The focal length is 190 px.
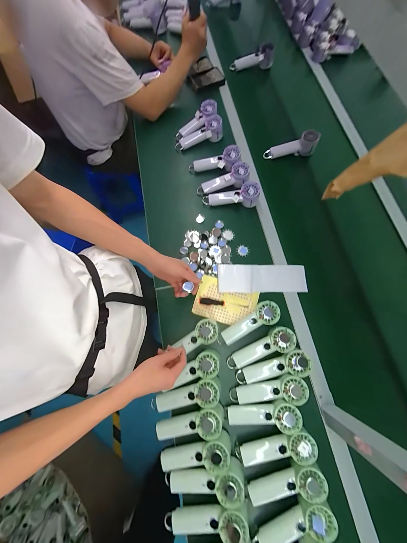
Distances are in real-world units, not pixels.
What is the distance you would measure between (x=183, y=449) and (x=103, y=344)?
357 mm

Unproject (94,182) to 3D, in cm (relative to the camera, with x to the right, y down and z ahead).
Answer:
(-63.8, -52.2, 112.5)

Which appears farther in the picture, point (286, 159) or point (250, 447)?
point (286, 159)

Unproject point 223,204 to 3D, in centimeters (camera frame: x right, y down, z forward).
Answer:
(7.2, -24.3, 69.8)

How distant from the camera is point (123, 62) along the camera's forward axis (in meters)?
0.657

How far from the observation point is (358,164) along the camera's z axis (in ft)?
0.587

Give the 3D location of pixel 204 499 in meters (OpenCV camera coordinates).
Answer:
(0.003, 0.536, 0.454)

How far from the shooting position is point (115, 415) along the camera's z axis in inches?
46.15

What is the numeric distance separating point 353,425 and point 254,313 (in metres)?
0.316

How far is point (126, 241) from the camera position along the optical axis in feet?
1.418

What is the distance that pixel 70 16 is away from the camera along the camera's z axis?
21.31 inches

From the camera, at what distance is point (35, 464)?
0.263 m

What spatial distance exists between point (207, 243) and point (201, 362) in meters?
0.366

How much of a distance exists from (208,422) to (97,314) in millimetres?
379

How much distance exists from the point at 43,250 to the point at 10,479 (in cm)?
29.3

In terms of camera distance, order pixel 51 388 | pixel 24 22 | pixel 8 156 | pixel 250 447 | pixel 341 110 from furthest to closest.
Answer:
pixel 341 110
pixel 24 22
pixel 250 447
pixel 51 388
pixel 8 156

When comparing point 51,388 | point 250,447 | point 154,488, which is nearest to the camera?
point 51,388

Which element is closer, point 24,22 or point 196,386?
point 196,386

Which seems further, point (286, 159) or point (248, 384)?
point (286, 159)

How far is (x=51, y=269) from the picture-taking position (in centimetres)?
26.2

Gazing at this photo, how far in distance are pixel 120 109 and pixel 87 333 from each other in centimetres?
92.4

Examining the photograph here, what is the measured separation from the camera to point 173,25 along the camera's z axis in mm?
1116

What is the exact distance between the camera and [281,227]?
3.487ft
